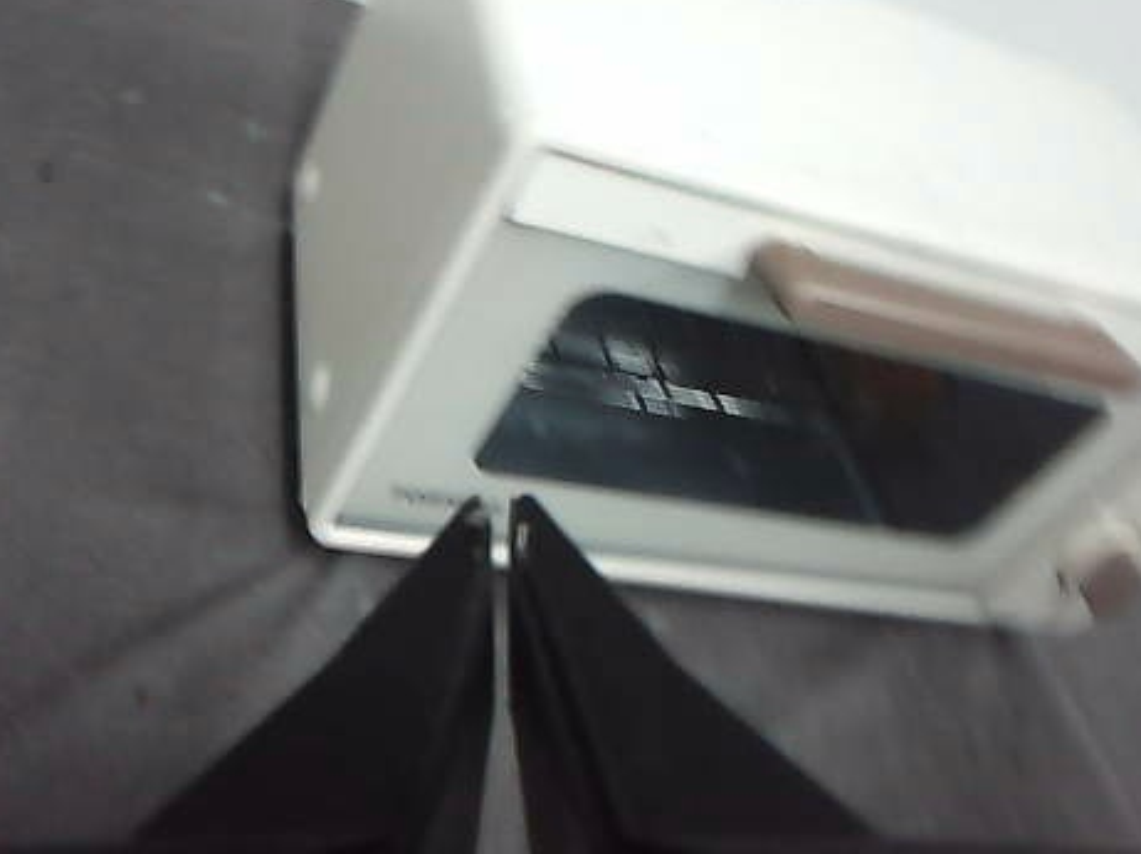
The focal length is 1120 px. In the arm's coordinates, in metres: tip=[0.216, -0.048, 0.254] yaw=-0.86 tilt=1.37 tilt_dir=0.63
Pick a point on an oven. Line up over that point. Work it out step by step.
Oven: pixel (756, 312)
Where the gripper would land: below the picture
Error right in the picture ≈ 0.108 m
Error up in the picture ≈ 0.178 m
Picture right, in the arm's axes = (cos(yaw), sin(yaw)) = (cos(-0.86), sin(-0.86)) = (0.652, -0.758)
Picture up, in the arm's axes = (-sin(yaw), cos(yaw)) = (0.758, 0.652)
Move = error right × picture right + error up × picture up = 0.108 × (0.652, -0.758) + 0.178 × (0.758, 0.652) = (0.205, 0.034) m
New position = tip + move = (0.216, -0.048) + (0.205, 0.034) = (0.421, -0.014) m
Distance to move = √(0.205² + 0.034²) = 0.208 m
Lined up already (within 0.02 m)? 0.208 ≥ 0.02, so no
